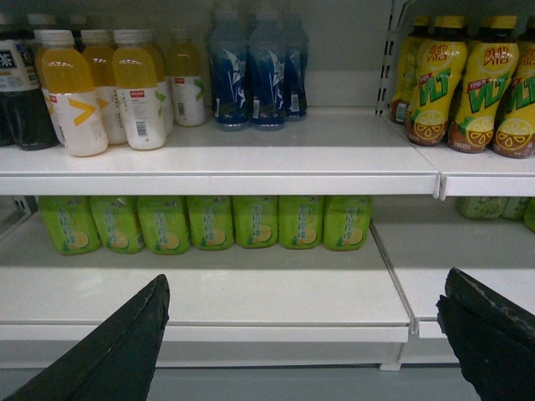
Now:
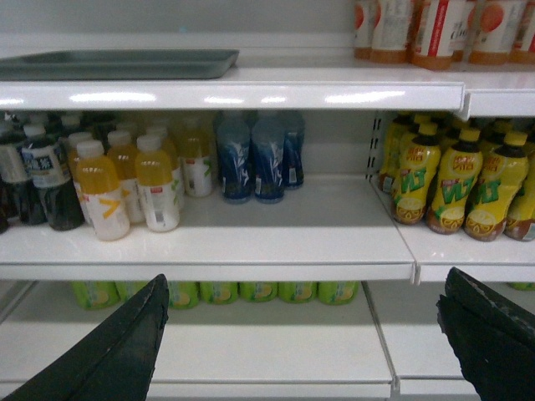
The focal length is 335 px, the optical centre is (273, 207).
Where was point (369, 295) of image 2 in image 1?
[380, 242]
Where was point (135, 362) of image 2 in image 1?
on the gripper
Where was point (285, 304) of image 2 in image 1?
[286, 250]
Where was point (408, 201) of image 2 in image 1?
[428, 115]
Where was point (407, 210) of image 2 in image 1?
[427, 125]
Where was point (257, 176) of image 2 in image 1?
[255, 98]
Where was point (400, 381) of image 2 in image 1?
[419, 323]
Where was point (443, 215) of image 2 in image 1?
[469, 127]
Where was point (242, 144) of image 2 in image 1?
[237, 56]
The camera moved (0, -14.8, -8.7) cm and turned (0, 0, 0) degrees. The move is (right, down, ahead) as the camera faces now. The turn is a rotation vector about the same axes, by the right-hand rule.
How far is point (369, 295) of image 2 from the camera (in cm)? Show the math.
Same point in image 1: (380, 242)
Lens distortion: small
Without the rotation = (380, 242) rotated by (0, 0, 0) degrees = (380, 242)
Disparity in y = 242 - 295 = -53 px
Pixels from centre = 242 - 207 = 35 px
Depth = (focal length · move down - pixels from centre · move ahead) / disparity = (335 · (-14.8) - 35 · (-8.7)) / (-53) = (-4958 - (-304.5)) / (-53) = -4653.5 / (-53) = 87.8 cm
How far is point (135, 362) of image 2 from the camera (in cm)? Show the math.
Same point in image 1: it moves with the camera, so can't triangulate
Estimated depth ≈ 7.8 cm
